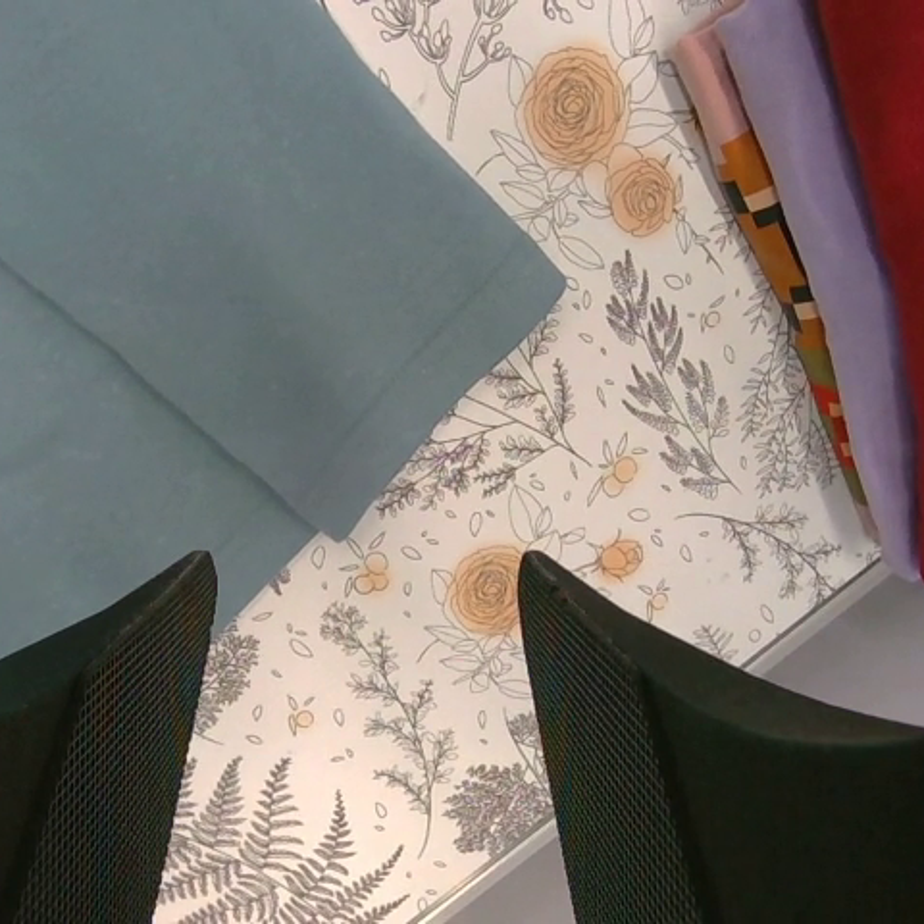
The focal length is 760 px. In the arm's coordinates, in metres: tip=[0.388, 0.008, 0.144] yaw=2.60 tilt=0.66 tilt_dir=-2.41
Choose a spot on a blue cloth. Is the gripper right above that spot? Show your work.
Blue cloth: at (112, 278)
Where the gripper would land: (292, 438)
Gap right in the image ≈ -0.057 m
Gap up in the image ≈ 0.056 m
Image right, in the arm's axes = (cos(yaw), sin(yaw)) = (cos(2.60), sin(2.60)) = (-0.857, 0.516)
Image up, in the arm's axes = (-sin(yaw), cos(yaw)) = (-0.516, -0.857)
Move = gap right · image right + gap up · image up = -0.057 · (-0.857, 0.516) + 0.056 · (-0.516, -0.857) = (0.020, -0.077) m
Target = tip + move = (0.388, 0.008) + (0.020, -0.077) = (0.408, -0.069) m
Distance to move = √(0.020² + (-0.077)²) = 0.080 m
Lined up (within 0.02 m)? 0.080 ≥ 0.02, so no
